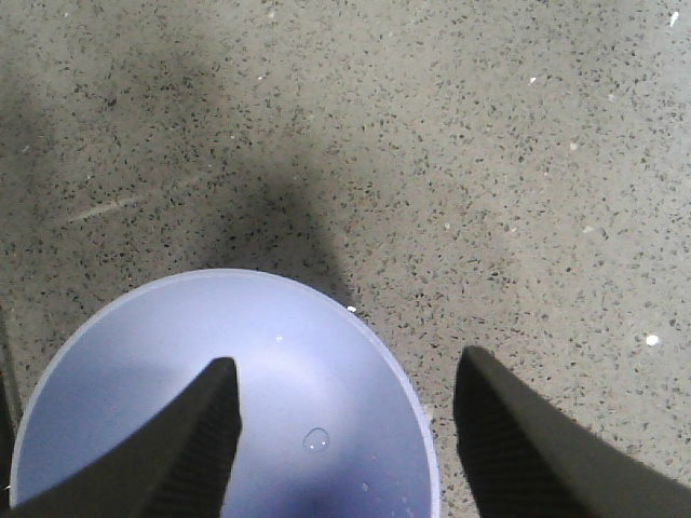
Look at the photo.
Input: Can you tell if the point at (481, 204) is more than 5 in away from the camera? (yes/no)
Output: yes
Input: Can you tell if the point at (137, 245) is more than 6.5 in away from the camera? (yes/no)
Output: yes
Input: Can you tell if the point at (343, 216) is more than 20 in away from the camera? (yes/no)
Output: no
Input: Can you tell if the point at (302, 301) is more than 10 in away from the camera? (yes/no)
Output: no
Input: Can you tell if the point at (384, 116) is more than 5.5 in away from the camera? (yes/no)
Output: yes
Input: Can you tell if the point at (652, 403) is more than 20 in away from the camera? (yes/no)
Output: no
